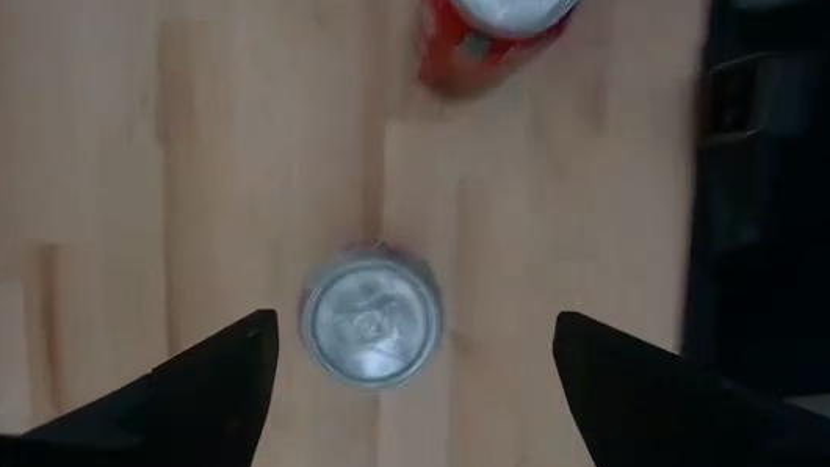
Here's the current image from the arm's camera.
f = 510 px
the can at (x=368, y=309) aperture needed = 5.9 cm.
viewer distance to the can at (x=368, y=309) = 20.3 cm.
